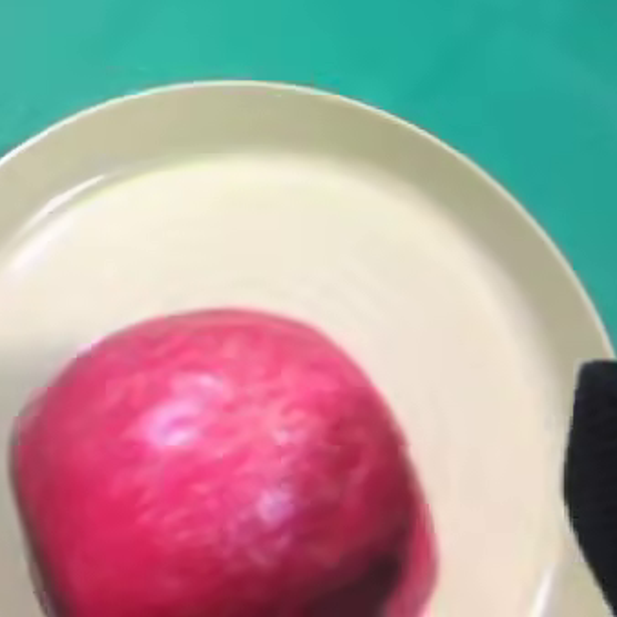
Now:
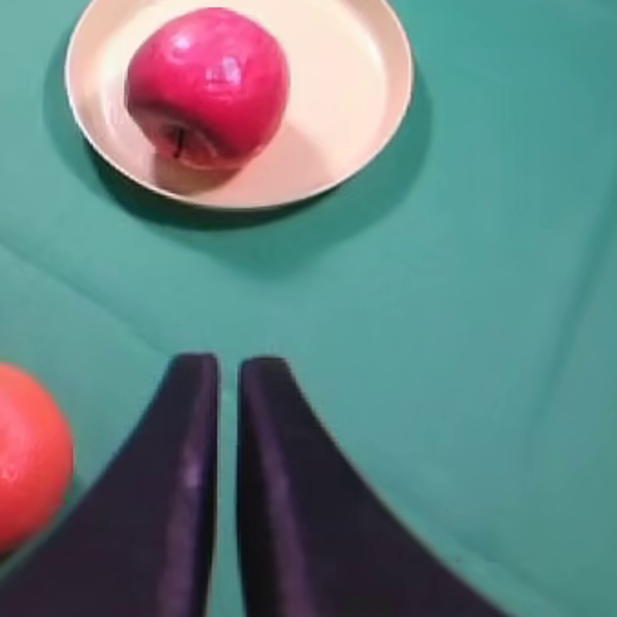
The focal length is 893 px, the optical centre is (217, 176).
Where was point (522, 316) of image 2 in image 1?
out of view
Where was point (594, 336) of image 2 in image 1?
out of view
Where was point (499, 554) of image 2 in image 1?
out of view
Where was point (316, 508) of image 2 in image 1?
on the gripper
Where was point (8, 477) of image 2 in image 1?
out of view
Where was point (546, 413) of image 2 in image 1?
out of view
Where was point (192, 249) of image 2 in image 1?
out of view
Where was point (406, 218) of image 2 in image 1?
out of view
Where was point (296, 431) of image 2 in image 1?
on the gripper
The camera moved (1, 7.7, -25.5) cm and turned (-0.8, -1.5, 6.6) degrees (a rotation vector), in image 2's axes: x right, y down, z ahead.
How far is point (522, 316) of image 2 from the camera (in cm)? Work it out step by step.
In image 1: out of view, so can't triangulate
Depth ≈ 44.5 cm
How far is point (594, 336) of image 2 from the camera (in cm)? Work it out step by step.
In image 1: out of view, so can't triangulate
Depth ≈ 44.2 cm
